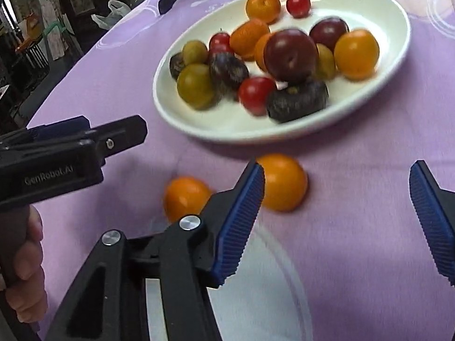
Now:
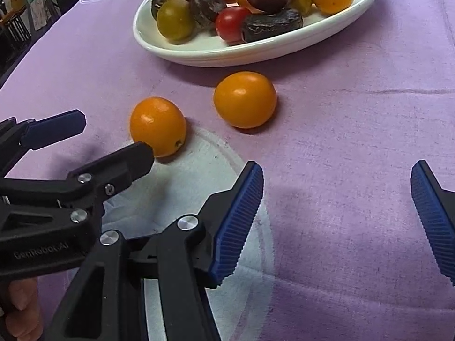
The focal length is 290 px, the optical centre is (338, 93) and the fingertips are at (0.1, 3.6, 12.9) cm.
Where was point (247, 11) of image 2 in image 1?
[270, 84]
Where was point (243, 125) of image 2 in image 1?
[276, 207]
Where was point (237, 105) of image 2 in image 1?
[269, 192]
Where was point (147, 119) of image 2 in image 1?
[182, 201]
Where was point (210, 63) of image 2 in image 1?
[236, 142]
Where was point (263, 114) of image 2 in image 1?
[295, 197]
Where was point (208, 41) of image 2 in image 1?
[231, 110]
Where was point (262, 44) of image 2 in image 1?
[289, 128]
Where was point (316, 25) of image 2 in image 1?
[343, 105]
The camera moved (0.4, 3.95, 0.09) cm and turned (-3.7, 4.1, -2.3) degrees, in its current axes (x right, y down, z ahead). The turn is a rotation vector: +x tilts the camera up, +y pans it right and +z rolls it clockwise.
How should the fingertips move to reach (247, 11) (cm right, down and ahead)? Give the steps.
Same point in image 1: (270, 84)
Lens distortion: too large to triangulate
Depth by eye: about 21.3 cm
Right of the camera: about -7.1 cm
Down from the camera: about -6.4 cm
From the fingertips = (right, down, depth) - fingertips = (-7.1, -6.4, 21.3) - (0.1, 3.6, 12.9) = (-7.2, -10.0, 8.4) cm
Between the fingers? no
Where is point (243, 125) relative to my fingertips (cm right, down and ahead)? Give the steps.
Same point in image 1: (276, 207)
Lens distortion: too large to triangulate
Depth by eye: about 16.4 cm
Right of the camera: about -5.6 cm
Down from the camera: about 1.9 cm
From the fingertips = (right, down, depth) - fingertips = (-5.6, 1.9, 16.4) - (0.1, 3.6, 12.9) = (-5.7, -1.7, 3.5) cm
Between the fingers? no
